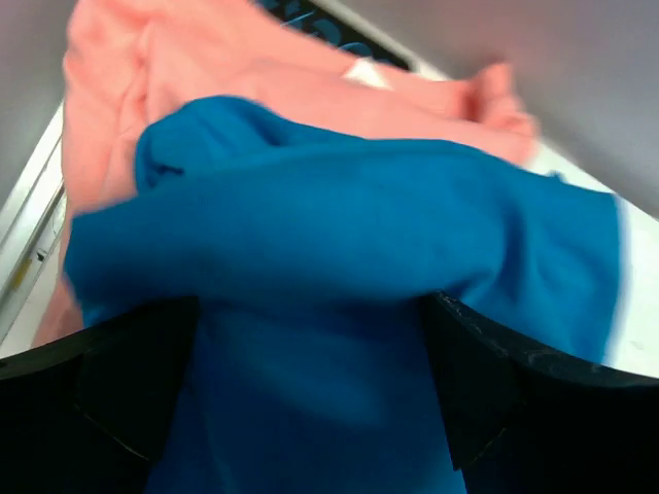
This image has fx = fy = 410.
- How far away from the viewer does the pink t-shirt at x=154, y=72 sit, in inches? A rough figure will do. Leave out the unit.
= 6
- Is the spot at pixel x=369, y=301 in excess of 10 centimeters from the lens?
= yes
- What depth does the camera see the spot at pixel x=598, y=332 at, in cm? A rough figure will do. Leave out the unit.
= 16
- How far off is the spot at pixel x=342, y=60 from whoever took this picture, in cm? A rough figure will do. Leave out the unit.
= 20
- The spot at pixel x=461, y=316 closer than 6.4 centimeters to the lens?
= no
